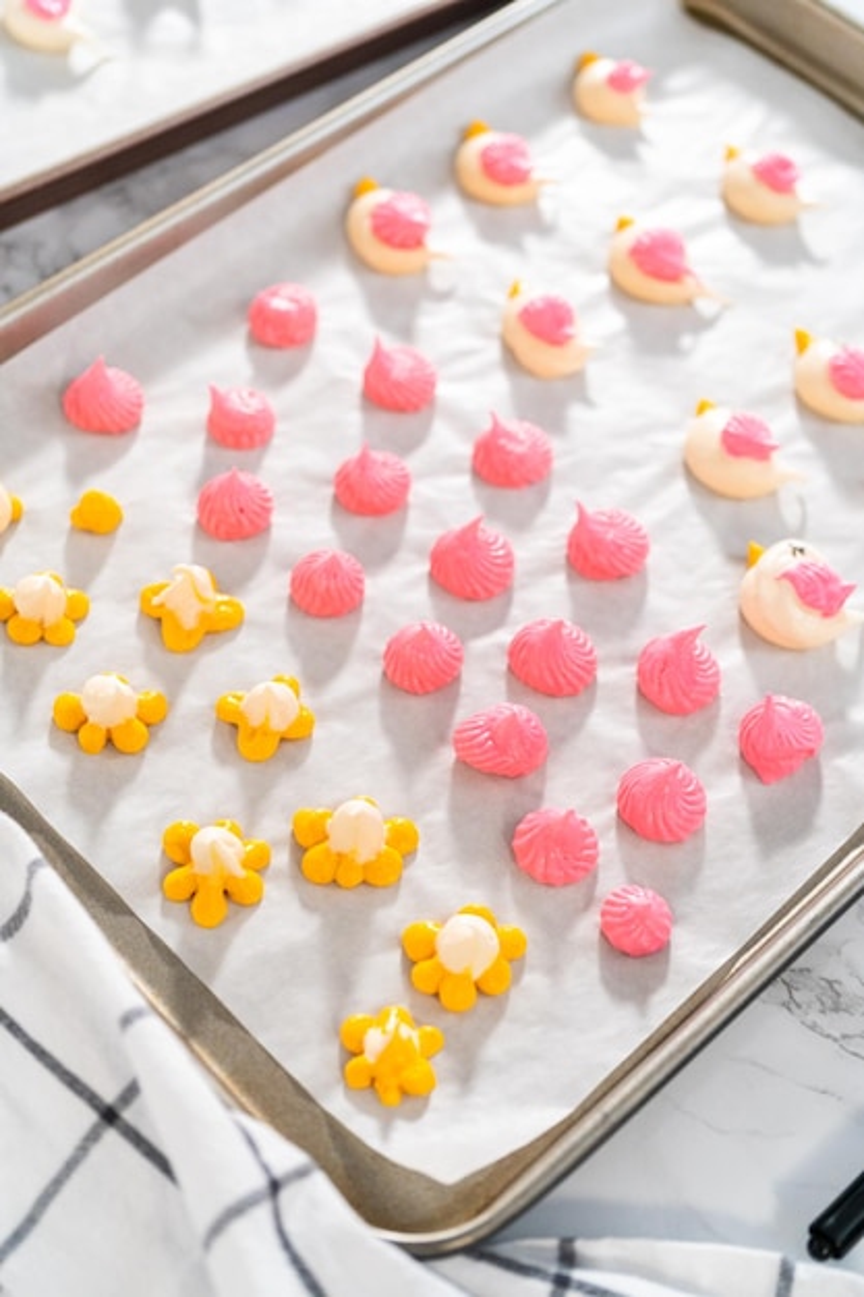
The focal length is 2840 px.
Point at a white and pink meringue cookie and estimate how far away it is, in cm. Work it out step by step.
Location: (734, 452)
Edge pixels: (690, 421), (782, 485)
Size in pixels = sqrt((782 - 690)**2 + (485 - 421)**2) = 112 px
Real size ~ 3.7 cm
Distance = focal length * real size / size in pixels = 2840 * 3.7 / 112 = 93.8 cm
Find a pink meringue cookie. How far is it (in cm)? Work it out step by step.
Location: (502, 740)
Edge pixels: (454, 738), (548, 742)
Size in pixels = sqrt((548 - 454)**2 + (742 - 738)**2) = 94 px
Real size ~ 2.8 cm
Distance = focal length * real size / size in pixels = 2840 * 2.8 / 94 = 84.6 cm
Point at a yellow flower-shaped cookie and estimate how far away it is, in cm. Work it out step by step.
Location: (463, 956)
Edge pixels: (411, 970), (527, 943)
Size in pixels = sqrt((527 - 411)**2 + (970 - 943)**2) = 119 px
Real size ~ 3.4 cm
Distance = focal length * real size / size in pixels = 2840 * 3.4 / 119 = 81.1 cm
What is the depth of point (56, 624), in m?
0.889
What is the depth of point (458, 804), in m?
0.865
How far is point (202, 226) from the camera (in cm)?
98.5
